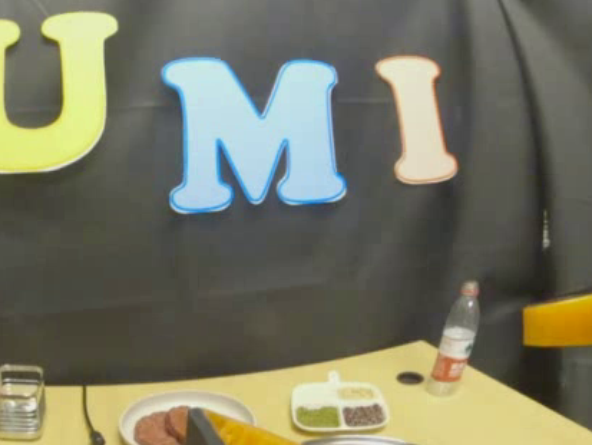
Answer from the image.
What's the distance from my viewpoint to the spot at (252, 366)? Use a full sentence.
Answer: The estimated depth of the spot at (252, 366) from the camera is 1020 mm.
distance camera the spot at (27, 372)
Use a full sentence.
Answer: The photo places the spot at (27, 372) at a depth of 660 mm.
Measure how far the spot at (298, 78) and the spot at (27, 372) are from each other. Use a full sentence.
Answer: A straight line from the spot at (298, 78) to the spot at (27, 372) would be 867 mm long.
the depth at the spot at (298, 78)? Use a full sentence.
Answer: The z-distance from the camera to the spot at (298, 78) is 977 mm.
